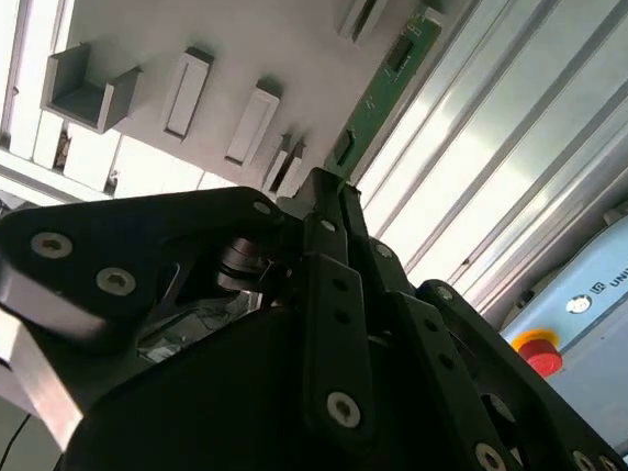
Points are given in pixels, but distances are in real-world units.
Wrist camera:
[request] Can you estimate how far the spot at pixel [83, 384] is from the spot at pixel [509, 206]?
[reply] 32.0 cm.
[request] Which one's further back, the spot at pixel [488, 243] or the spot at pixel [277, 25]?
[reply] The spot at pixel [488, 243].
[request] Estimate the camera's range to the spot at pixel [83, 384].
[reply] 6.6 cm.
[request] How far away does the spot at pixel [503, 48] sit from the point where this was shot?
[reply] 26.6 cm.
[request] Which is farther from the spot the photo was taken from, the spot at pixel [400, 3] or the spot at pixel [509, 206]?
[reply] The spot at pixel [509, 206].
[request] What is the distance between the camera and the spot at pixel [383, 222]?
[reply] 33.7 cm.
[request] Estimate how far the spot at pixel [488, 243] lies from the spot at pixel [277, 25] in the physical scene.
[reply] 22.5 cm.
